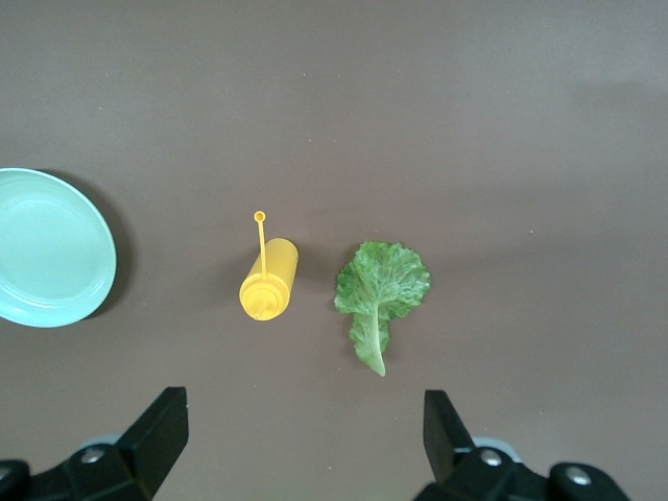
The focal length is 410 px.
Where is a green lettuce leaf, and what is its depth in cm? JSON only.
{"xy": [383, 282], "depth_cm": 51.2}
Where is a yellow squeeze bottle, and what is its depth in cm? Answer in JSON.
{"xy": [265, 289], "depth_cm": 36.9}
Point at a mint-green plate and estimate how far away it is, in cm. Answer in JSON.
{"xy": [56, 242], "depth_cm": 49.8}
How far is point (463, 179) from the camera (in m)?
0.49
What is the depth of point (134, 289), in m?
0.52
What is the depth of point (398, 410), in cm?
58.6
